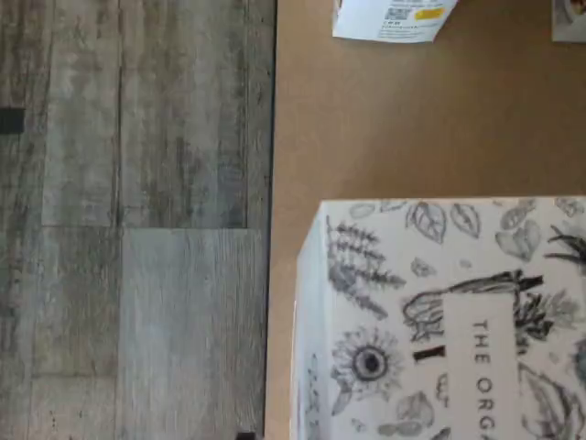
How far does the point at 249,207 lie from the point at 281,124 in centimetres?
8.4

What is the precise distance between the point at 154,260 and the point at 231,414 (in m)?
0.113

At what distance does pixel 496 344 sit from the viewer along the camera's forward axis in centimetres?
11.5

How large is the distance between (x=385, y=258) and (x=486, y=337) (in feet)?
0.086

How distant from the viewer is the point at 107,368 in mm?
359

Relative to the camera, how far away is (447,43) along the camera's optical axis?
31.9 centimetres

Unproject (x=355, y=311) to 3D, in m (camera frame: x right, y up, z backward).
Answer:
(0.012, -0.017, -0.117)

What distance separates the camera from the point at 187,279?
14.54 inches

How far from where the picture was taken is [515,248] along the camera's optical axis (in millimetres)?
119

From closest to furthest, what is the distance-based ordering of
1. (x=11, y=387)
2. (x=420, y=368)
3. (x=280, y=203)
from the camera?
1. (x=420, y=368)
2. (x=280, y=203)
3. (x=11, y=387)

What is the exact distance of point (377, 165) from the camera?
1.015ft

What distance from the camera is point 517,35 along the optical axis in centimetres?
32.3

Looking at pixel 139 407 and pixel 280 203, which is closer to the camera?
pixel 280 203

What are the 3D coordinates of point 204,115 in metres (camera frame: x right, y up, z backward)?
(-0.067, 0.080, -0.384)

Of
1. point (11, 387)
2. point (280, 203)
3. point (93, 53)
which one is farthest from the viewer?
point (93, 53)

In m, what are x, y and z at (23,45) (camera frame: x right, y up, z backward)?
(-0.191, 0.127, -0.382)

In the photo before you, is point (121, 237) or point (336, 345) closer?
point (336, 345)

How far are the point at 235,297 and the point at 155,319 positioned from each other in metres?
0.054

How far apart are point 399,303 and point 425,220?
0.062 ft

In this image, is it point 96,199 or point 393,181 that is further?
point 96,199

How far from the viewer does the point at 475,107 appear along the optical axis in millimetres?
316

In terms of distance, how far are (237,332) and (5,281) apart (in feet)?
0.507

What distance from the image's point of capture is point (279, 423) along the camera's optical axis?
29.3cm
